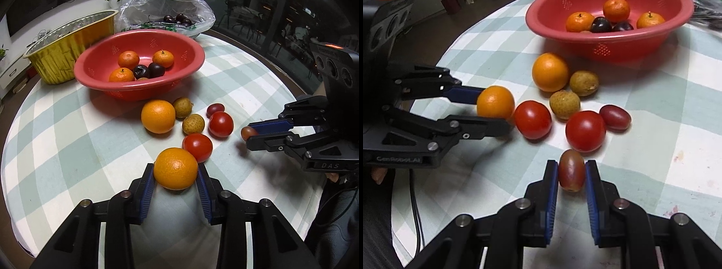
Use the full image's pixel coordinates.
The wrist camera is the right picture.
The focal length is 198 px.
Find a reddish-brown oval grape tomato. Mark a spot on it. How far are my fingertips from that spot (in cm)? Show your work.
Where the fingertips would meet: pixel (572, 170), depth ≈ 12.9 cm
Reddish-brown oval grape tomato: pixel (571, 174), depth ≈ 12.0 cm
Ahead = object depth - fingertip depth = 12.0 - 12.9 = -0.9 cm
Right of the fingertips ≈ 0.0 cm
Down from the fingertips ≈ 0.0 cm
Total distance = √(ahead² + right² + down²) = √((-0.9)² + 0.0² + 0.0²) = 0.9 cm
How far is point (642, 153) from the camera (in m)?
0.15
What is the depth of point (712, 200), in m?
0.11
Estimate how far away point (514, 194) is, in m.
0.15
